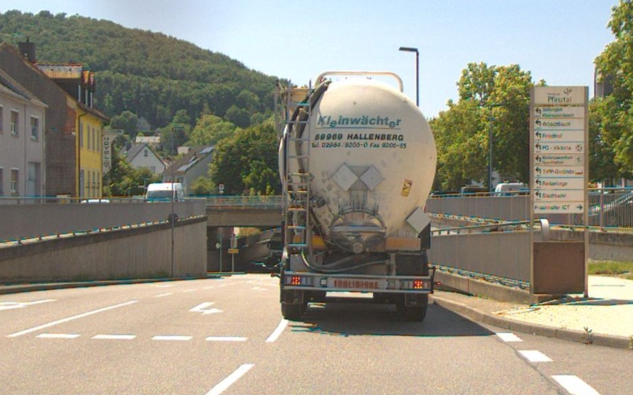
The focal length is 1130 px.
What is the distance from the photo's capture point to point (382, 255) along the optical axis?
19698 millimetres

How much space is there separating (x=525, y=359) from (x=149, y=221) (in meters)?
47.4

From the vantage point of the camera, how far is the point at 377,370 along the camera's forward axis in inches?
451

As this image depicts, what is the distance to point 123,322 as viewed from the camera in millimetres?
18449

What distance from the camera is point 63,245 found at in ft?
125

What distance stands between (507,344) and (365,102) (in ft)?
14.3

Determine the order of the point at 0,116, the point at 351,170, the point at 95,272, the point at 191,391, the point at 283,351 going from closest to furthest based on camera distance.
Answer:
the point at 191,391 → the point at 283,351 → the point at 351,170 → the point at 95,272 → the point at 0,116

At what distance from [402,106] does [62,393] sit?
28.9 feet

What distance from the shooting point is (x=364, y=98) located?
1723 cm

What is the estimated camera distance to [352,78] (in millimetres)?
17519

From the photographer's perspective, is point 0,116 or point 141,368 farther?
point 0,116

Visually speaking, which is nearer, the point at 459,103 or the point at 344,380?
the point at 344,380

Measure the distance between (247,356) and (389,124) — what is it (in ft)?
17.2

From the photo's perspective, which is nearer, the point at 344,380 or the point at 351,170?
the point at 344,380

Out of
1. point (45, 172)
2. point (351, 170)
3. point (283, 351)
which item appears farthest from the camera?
point (45, 172)

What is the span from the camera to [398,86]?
1743cm

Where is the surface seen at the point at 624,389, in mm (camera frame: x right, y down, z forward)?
(2700, 1600, 9774)

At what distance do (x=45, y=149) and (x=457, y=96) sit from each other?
2521 cm

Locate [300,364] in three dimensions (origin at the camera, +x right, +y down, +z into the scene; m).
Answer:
(-0.17, 1.72, 12.18)

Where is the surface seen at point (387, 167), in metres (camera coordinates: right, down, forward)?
(1.09, -0.43, 17.00)

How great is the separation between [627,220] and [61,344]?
22.9 m

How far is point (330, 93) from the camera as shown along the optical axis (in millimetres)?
17329

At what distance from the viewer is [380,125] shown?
1707cm
